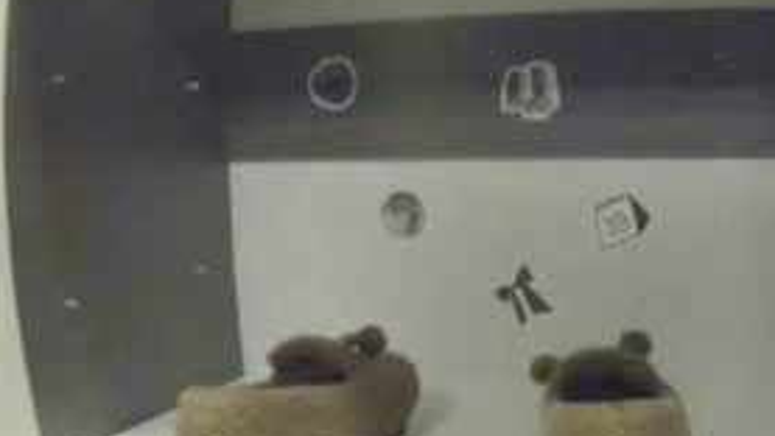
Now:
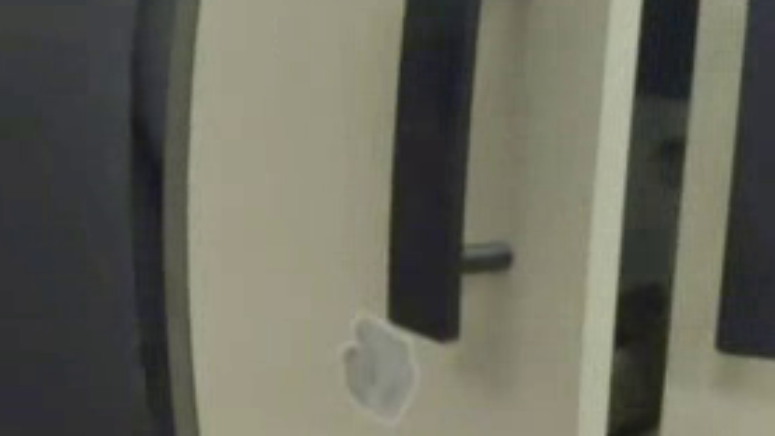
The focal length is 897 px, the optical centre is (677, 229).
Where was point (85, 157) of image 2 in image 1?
out of view
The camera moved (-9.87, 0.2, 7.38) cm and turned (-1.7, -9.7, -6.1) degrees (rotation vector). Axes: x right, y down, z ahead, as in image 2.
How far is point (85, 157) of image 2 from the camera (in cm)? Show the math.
Same point in image 1: out of view, so can't triangulate
Depth ≈ 72.0 cm
